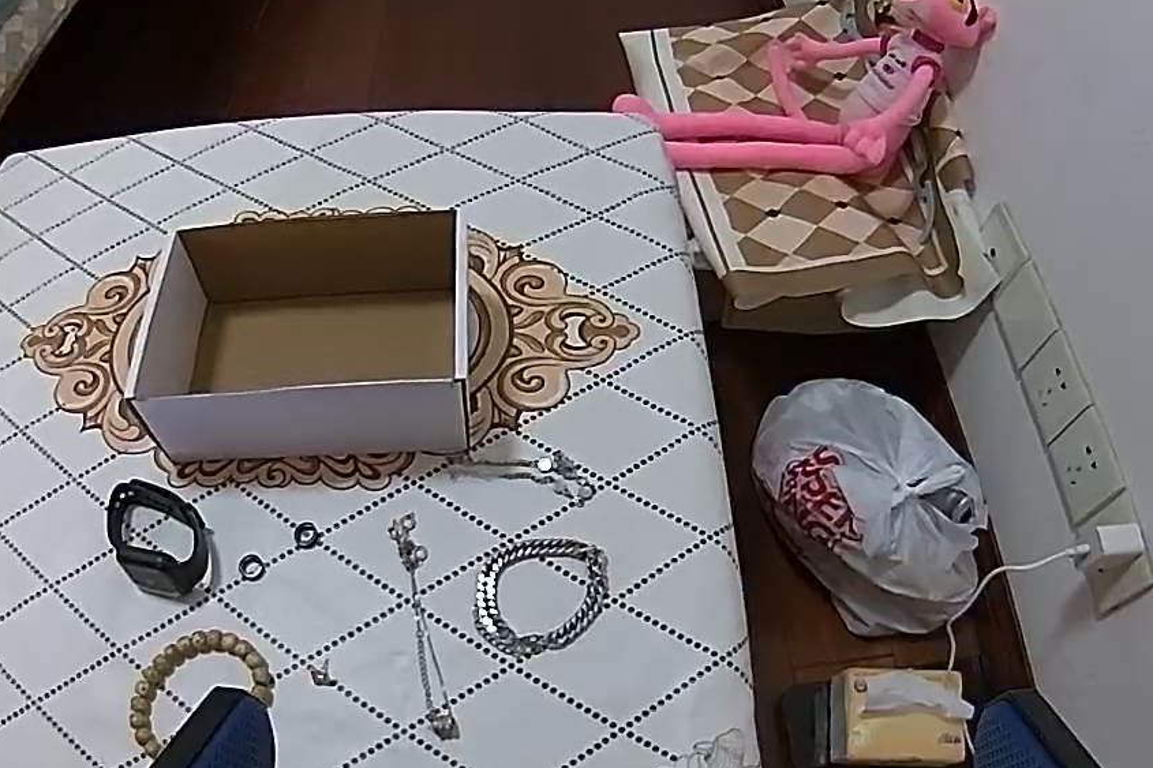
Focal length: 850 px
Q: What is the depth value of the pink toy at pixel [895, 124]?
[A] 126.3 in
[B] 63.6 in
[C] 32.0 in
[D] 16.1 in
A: C
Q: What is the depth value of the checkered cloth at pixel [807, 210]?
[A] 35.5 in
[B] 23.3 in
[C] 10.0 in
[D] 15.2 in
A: A
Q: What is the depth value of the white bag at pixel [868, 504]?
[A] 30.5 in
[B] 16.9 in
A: A
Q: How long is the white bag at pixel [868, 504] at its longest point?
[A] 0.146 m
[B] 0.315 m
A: B
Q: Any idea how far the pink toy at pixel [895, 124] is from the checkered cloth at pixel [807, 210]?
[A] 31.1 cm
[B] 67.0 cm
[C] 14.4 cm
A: C
